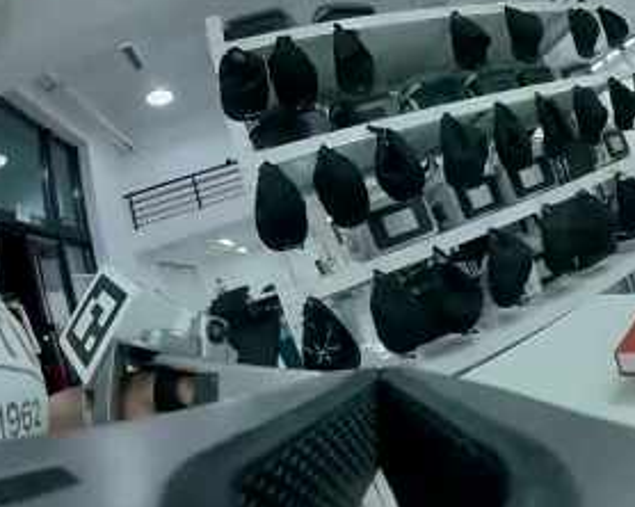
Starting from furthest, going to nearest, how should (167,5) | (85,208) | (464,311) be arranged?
(85,208), (167,5), (464,311)

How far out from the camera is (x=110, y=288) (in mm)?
213

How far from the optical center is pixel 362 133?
1.02m

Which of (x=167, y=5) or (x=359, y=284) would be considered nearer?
(x=359, y=284)

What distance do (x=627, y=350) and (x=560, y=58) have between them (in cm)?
174.4

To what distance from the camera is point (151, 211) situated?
21.678 ft

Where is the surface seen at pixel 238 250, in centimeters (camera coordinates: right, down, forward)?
(-162.1, -5.3, 721.6)

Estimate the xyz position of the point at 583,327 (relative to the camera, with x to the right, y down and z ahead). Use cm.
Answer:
(51.4, 16.9, 56.3)

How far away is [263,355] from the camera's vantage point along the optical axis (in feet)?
4.66

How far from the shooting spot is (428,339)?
0.98 metres

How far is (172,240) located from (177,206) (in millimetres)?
659

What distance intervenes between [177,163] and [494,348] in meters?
6.76

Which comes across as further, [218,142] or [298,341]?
[218,142]

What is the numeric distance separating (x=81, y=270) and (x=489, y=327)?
6.28m

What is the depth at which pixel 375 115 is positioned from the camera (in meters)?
1.20

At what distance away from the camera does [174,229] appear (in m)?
6.66

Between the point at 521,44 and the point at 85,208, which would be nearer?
the point at 521,44

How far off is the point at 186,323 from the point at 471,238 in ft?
3.24

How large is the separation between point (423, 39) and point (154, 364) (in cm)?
145.3

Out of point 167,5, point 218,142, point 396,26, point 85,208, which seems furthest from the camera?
point 218,142

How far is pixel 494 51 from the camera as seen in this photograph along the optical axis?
4.058 feet

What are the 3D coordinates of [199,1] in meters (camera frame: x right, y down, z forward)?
(-0.739, -1.400, 1.656)

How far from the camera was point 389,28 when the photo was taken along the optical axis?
3.523 ft
